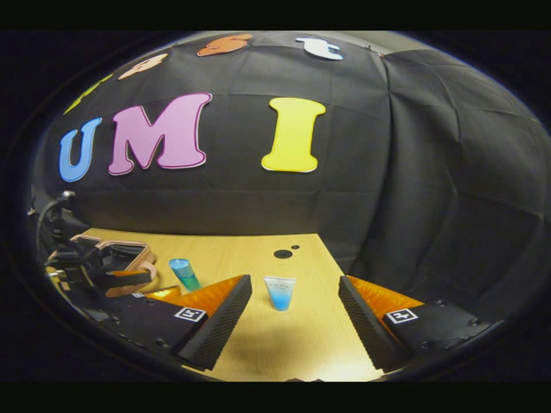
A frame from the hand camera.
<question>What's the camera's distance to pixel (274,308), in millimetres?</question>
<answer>275 millimetres.</answer>
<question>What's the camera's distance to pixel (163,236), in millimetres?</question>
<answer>571 millimetres.</answer>
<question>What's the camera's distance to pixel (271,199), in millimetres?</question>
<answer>542 millimetres.</answer>
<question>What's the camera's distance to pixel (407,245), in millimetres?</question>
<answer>493 millimetres.</answer>
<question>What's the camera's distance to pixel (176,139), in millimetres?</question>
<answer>406 millimetres.</answer>
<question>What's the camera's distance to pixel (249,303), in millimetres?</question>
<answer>291 millimetres.</answer>
